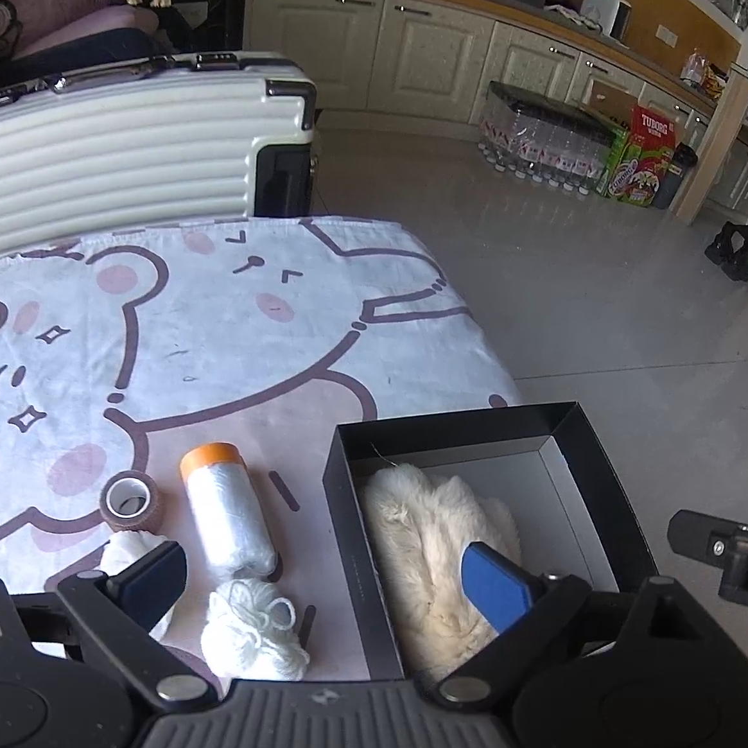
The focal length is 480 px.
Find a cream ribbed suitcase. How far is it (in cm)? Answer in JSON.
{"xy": [101, 162], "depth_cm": 42.3}
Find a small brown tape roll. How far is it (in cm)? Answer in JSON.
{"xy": [130, 499], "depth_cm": 30.3}
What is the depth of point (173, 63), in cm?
42.3
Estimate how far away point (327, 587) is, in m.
0.306
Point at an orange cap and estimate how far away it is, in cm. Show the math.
Location: (212, 456)
Endpoints: (179, 466), (238, 452)
Size in pixels = √((238 − 179)² + (466 − 452)²) = 61 px
Actual size ≈ 4.1 cm
Depth = focal length × actual size / size in pixels = 480 × 4.1 / 61 = 32.3 cm
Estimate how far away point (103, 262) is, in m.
0.467
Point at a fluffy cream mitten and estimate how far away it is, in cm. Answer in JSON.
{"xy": [434, 547], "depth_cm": 25.7}
